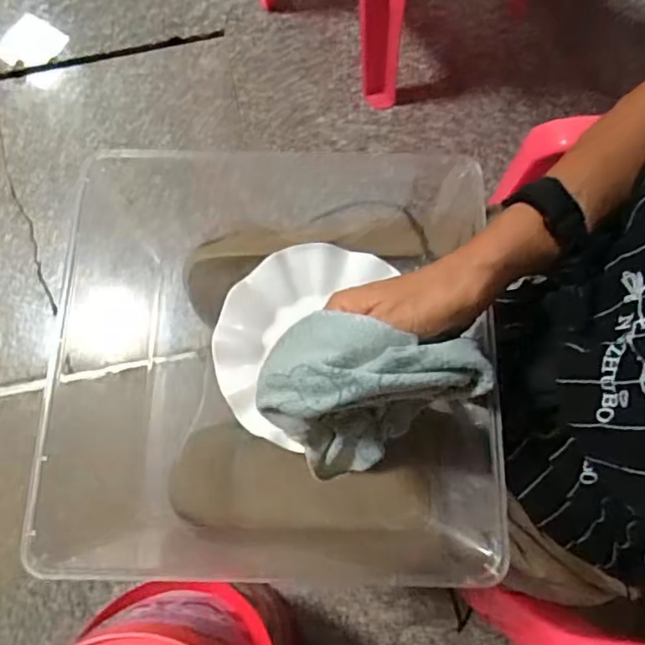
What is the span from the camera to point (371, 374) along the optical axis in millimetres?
321

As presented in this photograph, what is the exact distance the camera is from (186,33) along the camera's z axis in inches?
43.93

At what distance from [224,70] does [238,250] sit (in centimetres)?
66.7

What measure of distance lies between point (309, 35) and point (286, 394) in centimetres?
96.3

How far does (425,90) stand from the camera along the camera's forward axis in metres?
1.055

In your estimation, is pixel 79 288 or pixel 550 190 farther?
pixel 79 288

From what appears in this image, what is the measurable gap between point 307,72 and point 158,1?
331 millimetres

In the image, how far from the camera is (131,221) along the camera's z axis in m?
1.014

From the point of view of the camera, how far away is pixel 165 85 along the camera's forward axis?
3.573ft

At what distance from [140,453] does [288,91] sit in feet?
2.295

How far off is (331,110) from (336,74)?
0.078 meters

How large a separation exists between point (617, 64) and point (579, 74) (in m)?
0.070

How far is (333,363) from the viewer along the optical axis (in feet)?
1.064

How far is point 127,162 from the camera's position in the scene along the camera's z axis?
3.371ft

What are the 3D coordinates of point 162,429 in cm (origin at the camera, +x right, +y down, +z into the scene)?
(-26.6, 17.8, 95.6)

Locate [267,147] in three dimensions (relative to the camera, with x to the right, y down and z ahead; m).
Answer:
(-0.099, -0.316, 1.035)

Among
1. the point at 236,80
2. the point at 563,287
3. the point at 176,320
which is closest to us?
the point at 563,287

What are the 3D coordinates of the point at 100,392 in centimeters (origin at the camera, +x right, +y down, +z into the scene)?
(-37.4, 11.8, 97.0)

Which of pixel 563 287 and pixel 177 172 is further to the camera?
pixel 177 172

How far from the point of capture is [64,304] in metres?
0.986

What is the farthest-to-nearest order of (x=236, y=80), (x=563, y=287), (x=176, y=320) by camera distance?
1. (x=236, y=80)
2. (x=176, y=320)
3. (x=563, y=287)

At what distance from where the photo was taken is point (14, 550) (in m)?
0.907

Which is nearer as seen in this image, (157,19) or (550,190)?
(550,190)
